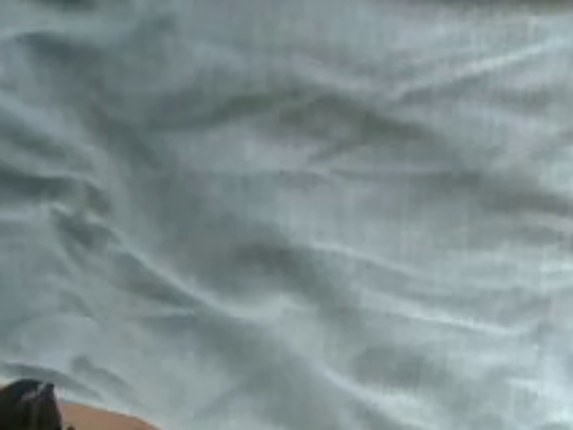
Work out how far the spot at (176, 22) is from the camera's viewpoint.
200 millimetres from the camera.
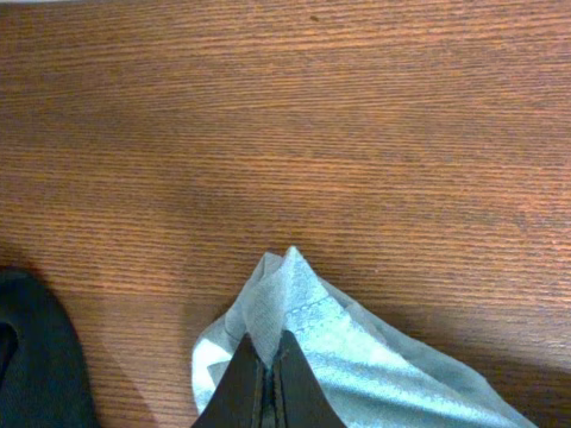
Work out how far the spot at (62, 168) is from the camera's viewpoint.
194 millimetres from the camera.
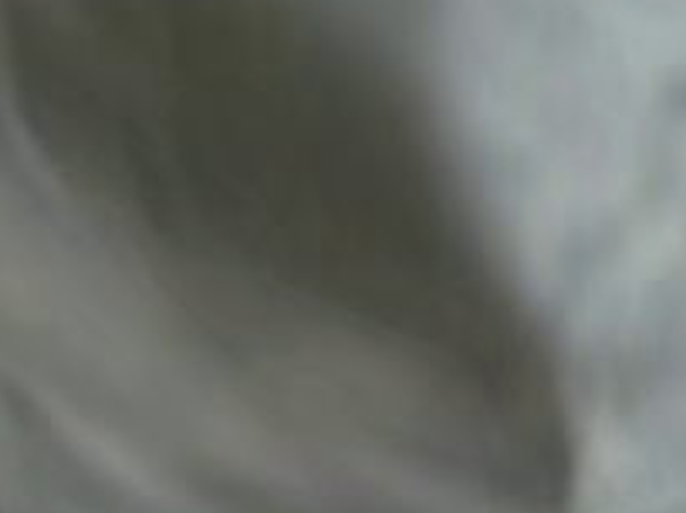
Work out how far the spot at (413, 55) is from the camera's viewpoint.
168 millimetres from the camera.
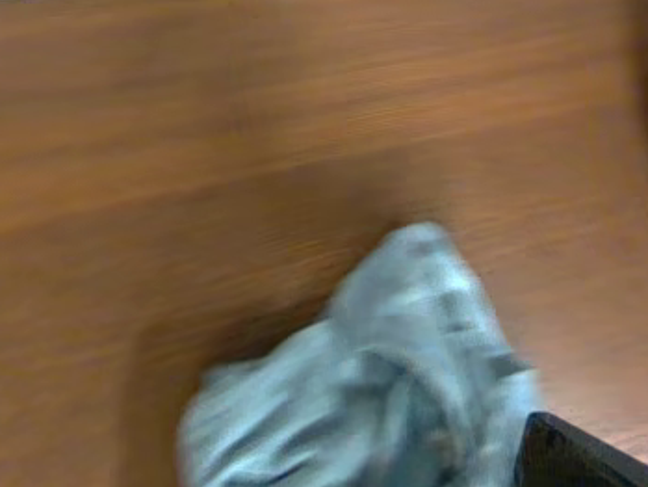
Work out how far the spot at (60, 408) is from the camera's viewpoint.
328 millimetres from the camera.
